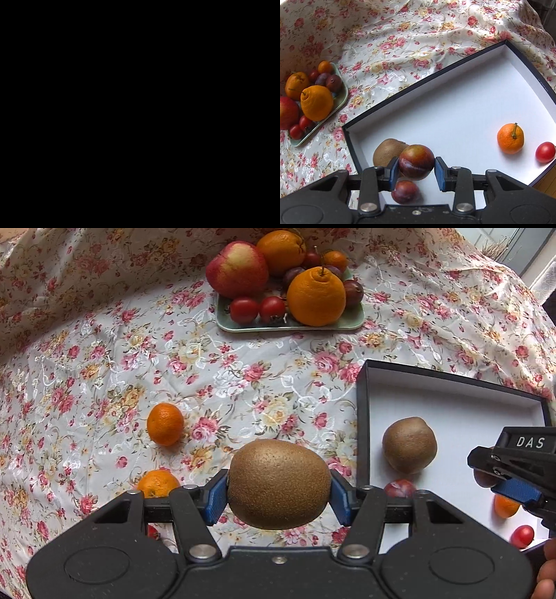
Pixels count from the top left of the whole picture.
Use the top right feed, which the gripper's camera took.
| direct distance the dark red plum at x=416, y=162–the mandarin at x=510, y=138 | 5.5 inches |
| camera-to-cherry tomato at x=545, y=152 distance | 6.8 inches |
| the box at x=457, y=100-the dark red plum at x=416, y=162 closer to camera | The dark red plum |
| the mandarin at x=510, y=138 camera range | 7.3 inches |
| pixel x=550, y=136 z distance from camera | 7.9 inches |
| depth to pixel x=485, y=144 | 8.5 inches |
